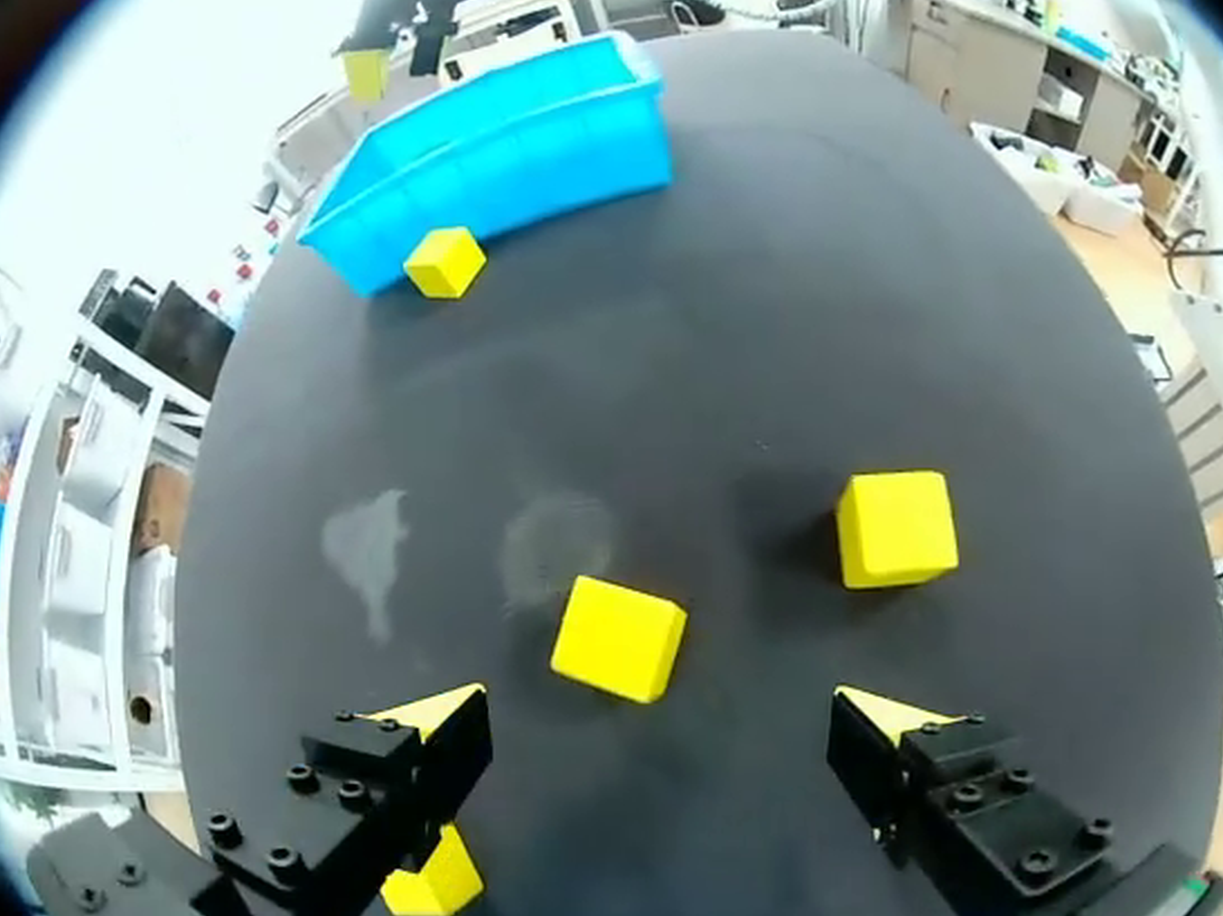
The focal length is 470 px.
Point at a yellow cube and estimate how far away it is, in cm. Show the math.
Position in the image: (619, 637)
Endpoints: (603, 688), (633, 592)
Span in the image = √((633 − 603)² + (688 − 592)²) = 101 px
Actual span ≈ 3.0 cm
Distance = focal length × actual span / span in the image = 470 × 3.0 / 101 = 14.0 cm
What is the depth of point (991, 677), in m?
0.132
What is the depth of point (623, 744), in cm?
15.0
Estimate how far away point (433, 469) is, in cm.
19.6
